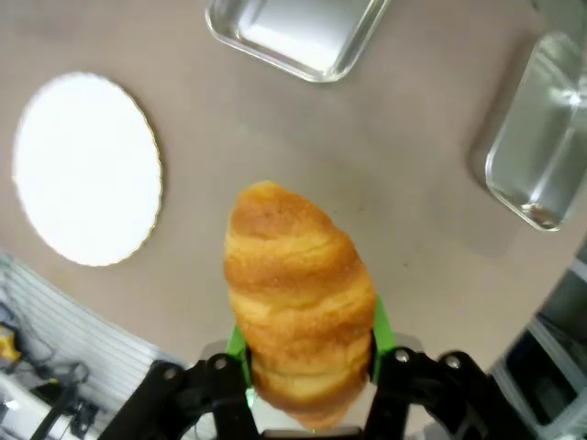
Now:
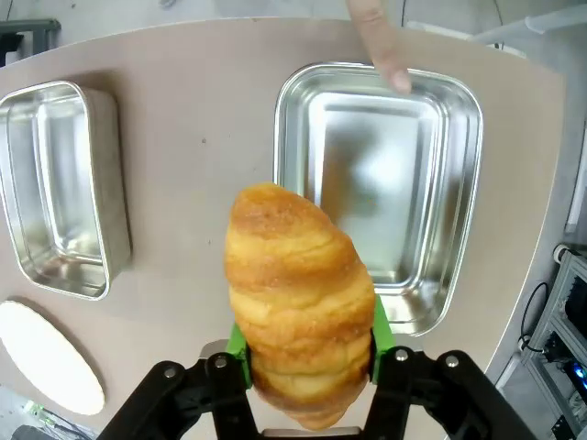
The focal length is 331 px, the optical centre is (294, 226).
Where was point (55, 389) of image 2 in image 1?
[58, 220]
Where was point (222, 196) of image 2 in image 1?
[449, 70]
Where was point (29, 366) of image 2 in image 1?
[38, 179]
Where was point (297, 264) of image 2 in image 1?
moved
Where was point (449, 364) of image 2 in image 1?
on the gripper
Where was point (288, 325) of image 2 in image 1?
moved
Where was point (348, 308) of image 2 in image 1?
moved
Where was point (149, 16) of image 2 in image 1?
out of view
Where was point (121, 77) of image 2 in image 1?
out of view
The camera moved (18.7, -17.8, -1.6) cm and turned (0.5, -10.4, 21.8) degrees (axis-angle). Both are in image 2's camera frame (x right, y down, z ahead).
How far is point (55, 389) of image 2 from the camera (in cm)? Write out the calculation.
In image 1: (58, 220)
Lens distortion: too large to triangulate
Depth by eye: about 39.8 cm
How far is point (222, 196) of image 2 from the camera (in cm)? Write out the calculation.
In image 1: (449, 70)
Lens distortion: too large to triangulate
Depth by eye: about 26.2 cm
